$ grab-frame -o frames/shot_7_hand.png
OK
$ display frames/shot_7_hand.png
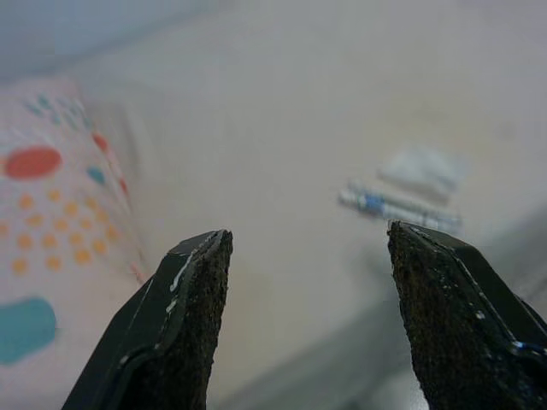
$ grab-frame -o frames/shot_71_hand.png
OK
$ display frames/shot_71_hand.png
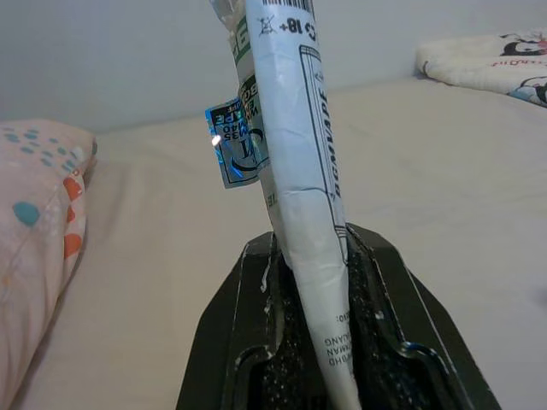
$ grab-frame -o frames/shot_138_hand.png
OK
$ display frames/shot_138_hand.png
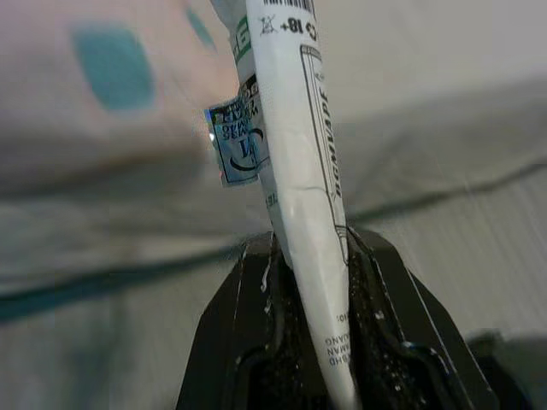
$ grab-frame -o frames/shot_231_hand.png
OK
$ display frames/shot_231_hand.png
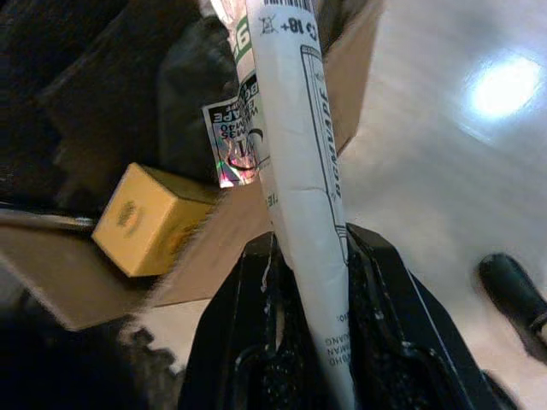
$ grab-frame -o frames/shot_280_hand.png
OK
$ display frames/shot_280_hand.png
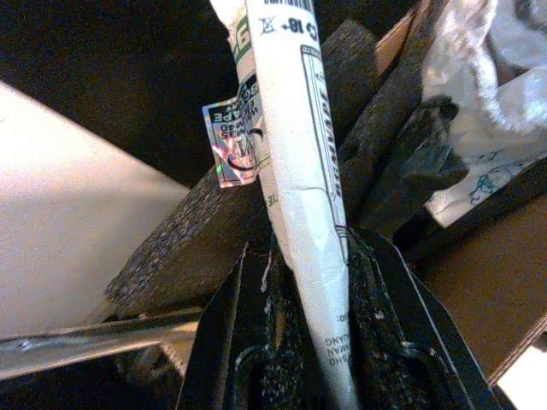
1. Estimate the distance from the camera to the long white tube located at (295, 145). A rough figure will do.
Approximately 65 mm
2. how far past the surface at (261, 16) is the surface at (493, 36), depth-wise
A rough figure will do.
Approximately 174 mm
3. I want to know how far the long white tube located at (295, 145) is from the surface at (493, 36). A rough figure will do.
Approximately 249 mm
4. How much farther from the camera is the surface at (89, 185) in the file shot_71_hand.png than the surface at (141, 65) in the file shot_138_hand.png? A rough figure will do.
404 mm
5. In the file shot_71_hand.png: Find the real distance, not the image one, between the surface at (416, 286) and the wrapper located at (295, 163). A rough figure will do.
Approximately 32 mm
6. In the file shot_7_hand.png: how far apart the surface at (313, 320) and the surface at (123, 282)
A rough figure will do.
Approximately 199 mm
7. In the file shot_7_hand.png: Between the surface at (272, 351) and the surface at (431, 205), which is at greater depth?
The surface at (431, 205)
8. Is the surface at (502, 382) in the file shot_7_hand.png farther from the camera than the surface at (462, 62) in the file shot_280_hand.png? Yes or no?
No
